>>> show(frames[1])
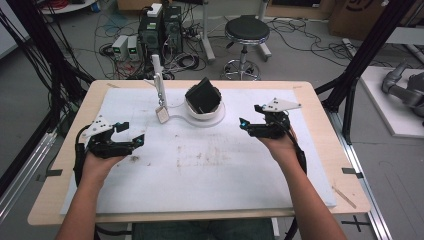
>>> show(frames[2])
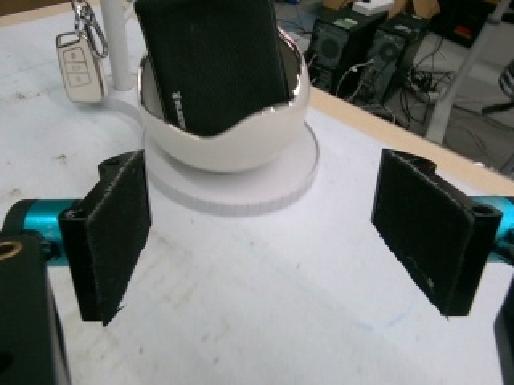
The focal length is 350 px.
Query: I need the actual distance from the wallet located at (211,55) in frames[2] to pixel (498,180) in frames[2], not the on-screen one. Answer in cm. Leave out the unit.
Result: 33.4
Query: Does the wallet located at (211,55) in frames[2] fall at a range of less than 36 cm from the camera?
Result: yes
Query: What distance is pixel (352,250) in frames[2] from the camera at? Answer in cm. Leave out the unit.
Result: 27.2
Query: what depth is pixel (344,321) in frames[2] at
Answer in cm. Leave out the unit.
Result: 23.1
